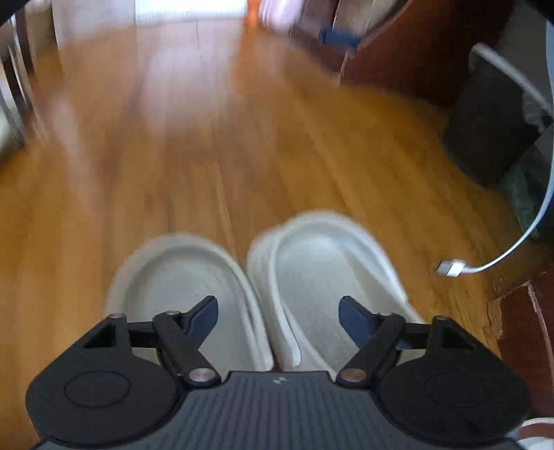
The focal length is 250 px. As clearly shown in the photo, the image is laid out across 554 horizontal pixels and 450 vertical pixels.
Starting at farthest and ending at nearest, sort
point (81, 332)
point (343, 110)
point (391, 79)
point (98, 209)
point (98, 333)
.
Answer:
1. point (391, 79)
2. point (343, 110)
3. point (98, 209)
4. point (81, 332)
5. point (98, 333)

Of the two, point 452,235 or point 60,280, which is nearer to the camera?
point 60,280

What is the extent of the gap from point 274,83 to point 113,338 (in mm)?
482

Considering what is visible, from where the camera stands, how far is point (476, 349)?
0.184 feet

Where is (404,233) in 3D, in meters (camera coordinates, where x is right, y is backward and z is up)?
(0.150, -0.285, 0.008)

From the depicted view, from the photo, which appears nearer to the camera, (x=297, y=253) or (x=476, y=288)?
(x=297, y=253)

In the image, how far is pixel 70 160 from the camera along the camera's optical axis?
0.26 metres

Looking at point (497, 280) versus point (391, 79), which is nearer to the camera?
point (497, 280)

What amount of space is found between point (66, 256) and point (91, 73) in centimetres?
50.2

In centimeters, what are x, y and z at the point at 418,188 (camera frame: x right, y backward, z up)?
(20.3, -33.4, 7.4)

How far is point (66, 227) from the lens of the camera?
21.7cm

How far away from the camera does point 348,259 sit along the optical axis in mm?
215

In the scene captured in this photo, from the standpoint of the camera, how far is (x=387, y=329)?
0.08 m

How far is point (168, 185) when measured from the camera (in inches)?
10.48

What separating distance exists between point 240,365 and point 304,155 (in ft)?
0.85

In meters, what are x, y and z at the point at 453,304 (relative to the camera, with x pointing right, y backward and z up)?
(0.202, -0.245, -0.075)

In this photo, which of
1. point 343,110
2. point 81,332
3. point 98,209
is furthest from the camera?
point 343,110

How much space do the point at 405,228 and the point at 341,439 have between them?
11.62 inches

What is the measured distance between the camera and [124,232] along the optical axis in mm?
229

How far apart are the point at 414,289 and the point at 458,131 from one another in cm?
35.9

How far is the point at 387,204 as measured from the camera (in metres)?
0.30

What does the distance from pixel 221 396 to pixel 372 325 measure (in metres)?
0.07

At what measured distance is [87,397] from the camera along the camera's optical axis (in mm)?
39
